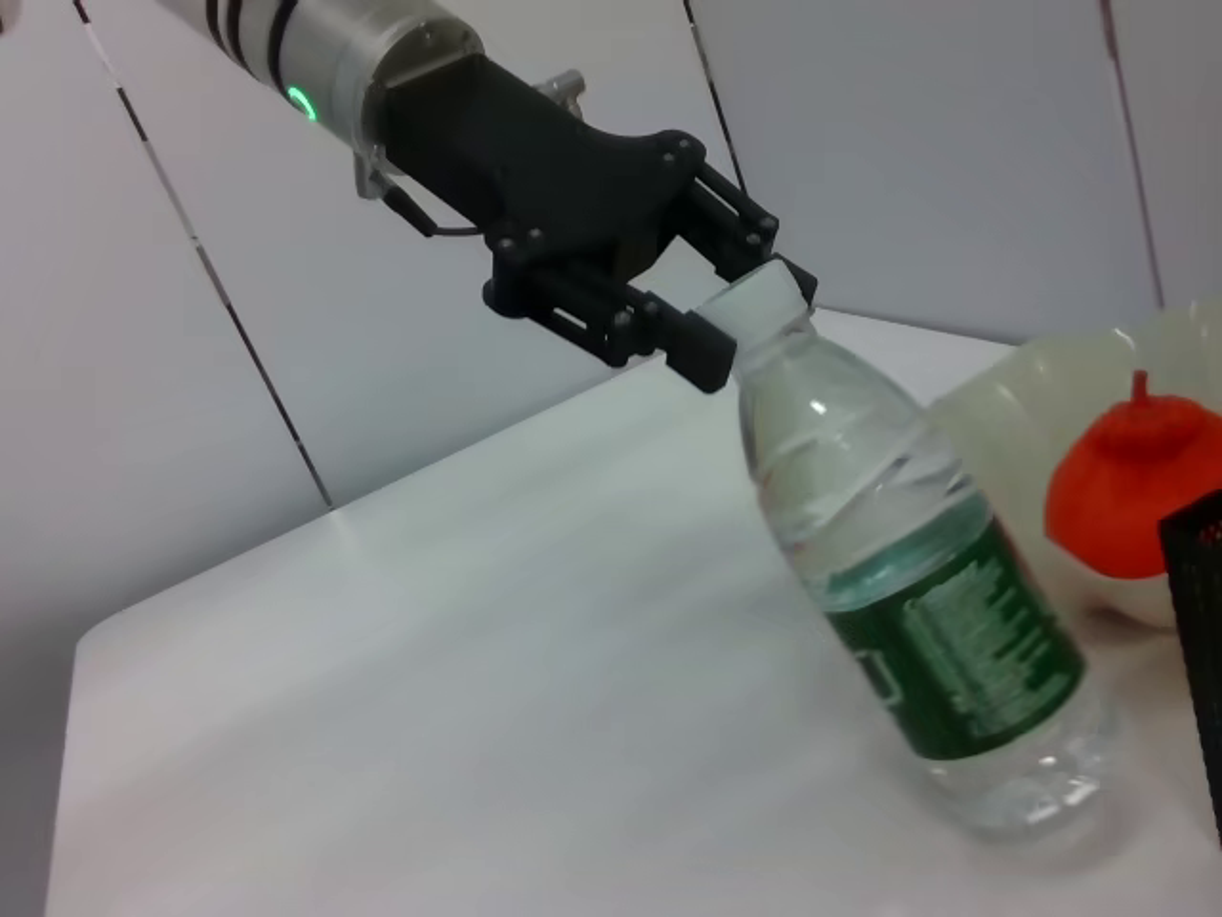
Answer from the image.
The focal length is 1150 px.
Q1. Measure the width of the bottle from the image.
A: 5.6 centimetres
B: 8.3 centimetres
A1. A: 5.6 centimetres

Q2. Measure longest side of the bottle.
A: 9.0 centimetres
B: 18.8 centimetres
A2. B: 18.8 centimetres

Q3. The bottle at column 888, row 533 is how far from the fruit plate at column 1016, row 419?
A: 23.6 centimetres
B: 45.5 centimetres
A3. A: 23.6 centimetres

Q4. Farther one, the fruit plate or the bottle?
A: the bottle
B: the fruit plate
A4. B: the fruit plate

